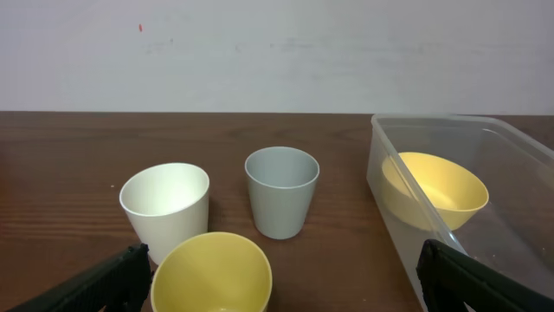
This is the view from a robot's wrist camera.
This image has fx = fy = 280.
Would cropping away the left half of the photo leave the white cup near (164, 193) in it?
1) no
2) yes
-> 1
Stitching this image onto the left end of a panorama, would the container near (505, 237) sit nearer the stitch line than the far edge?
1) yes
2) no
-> 1
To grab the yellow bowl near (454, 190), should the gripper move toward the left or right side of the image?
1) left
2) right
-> 2
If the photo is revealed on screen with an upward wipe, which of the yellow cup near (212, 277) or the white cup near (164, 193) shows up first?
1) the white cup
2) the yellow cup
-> 2
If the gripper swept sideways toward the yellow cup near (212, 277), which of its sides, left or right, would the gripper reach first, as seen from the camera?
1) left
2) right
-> 2
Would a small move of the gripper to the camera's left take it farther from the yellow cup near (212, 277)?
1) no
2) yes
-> 1
